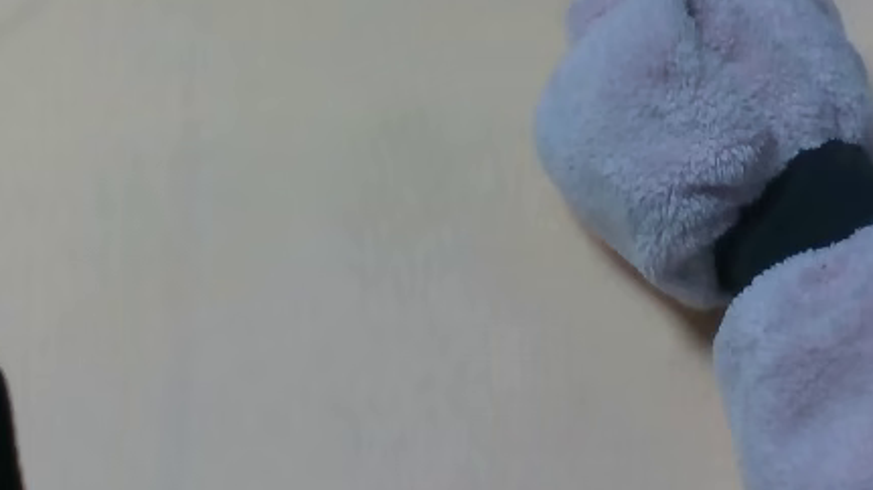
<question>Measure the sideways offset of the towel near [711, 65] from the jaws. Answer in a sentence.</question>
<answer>With respect to the gripper tips, the lateral displacement of the towel near [711, 65] is 2.2 inches to the right.</answer>
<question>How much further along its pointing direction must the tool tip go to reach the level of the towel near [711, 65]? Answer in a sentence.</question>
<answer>The remaining forward travel before the fingers are even with the towel near [711, 65] is 7.8 inches.</answer>
